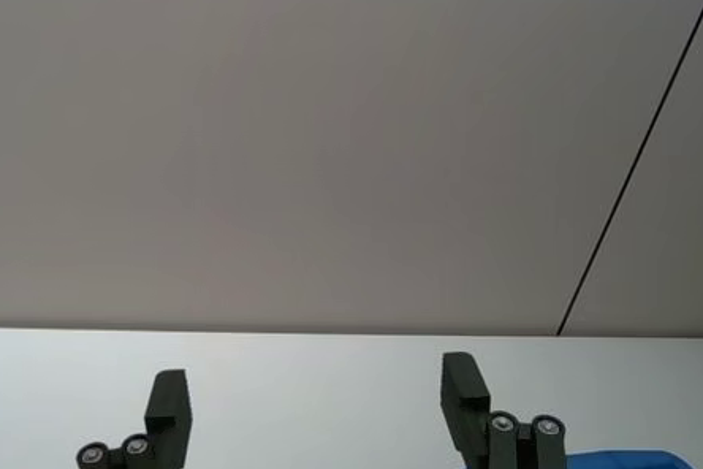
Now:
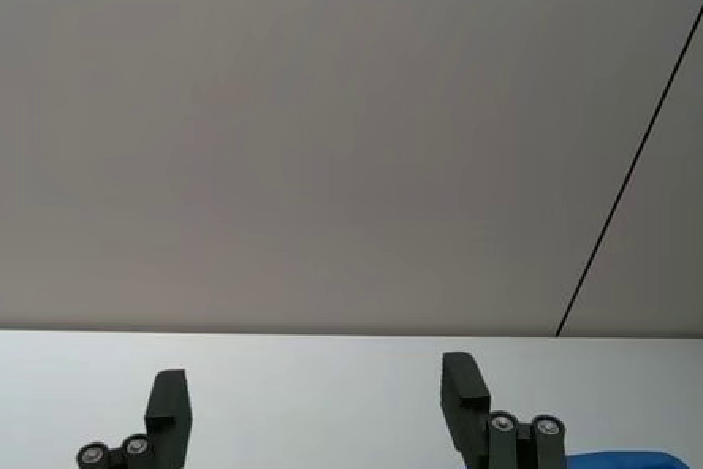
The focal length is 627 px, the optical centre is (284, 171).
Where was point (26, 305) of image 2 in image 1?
[25, 304]
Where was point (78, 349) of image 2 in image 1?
[77, 348]
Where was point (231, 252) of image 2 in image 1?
[232, 252]
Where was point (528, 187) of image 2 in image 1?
[528, 187]
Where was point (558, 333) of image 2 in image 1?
[559, 332]
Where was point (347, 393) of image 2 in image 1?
[347, 393]
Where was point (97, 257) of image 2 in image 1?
[97, 256]
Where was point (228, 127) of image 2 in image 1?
[229, 126]
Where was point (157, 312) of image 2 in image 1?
[157, 312]
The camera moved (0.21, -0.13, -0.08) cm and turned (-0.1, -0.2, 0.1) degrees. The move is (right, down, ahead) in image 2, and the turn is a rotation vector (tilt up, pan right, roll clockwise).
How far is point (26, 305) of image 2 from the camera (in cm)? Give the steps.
Same point in image 1: (25, 304)
Lens distortion: small
Without the rotation = (25, 304) rotated by (0.1, 0.2, -0.1) degrees = (28, 303)
Disparity in x = 28 - 26 = 2 px, too small to triangulate
Depth ≈ 49.7 cm
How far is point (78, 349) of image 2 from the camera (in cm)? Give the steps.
Same point in image 1: (77, 348)
Lens distortion: small
Without the rotation = (77, 348) rotated by (0.1, 0.2, -0.1) degrees = (80, 347)
Disparity in x = 80 - 78 = 2 px, too small to triangulate
Depth ≈ 47.6 cm
